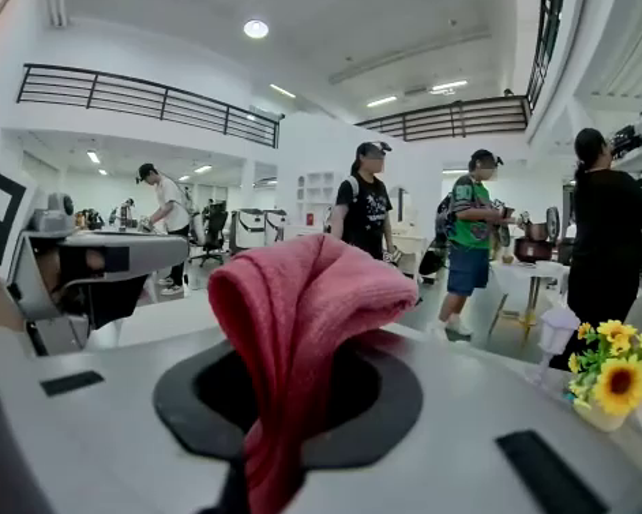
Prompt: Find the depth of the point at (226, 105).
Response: 3.577 m or so.

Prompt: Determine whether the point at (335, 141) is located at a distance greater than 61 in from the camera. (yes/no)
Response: yes

